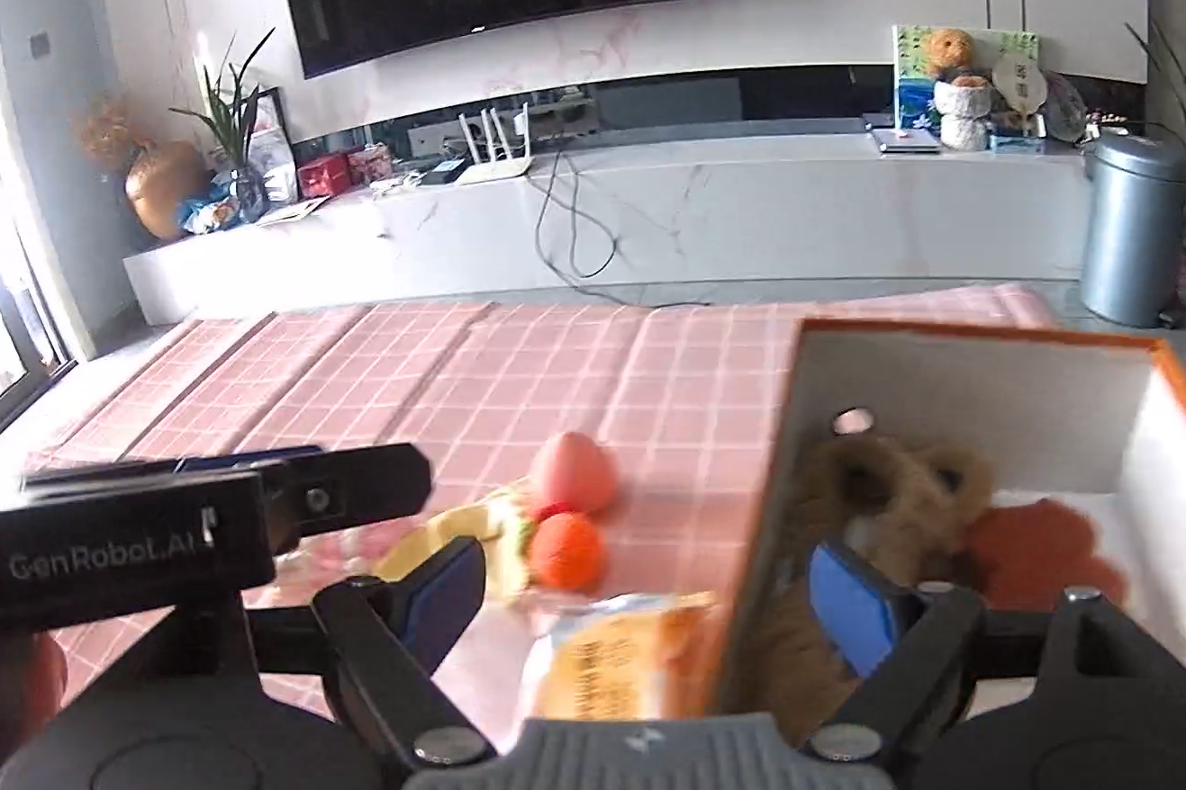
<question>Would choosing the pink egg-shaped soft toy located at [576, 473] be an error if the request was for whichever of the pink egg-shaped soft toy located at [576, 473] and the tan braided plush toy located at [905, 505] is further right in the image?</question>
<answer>Yes</answer>
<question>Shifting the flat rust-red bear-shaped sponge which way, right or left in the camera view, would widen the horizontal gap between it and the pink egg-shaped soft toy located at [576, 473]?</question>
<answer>Right</answer>
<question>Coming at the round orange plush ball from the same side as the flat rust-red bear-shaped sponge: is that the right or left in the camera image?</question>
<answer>Right</answer>
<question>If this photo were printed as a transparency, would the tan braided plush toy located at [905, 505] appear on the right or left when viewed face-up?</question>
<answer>Right</answer>
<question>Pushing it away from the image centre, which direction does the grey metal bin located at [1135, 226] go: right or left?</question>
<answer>Right</answer>
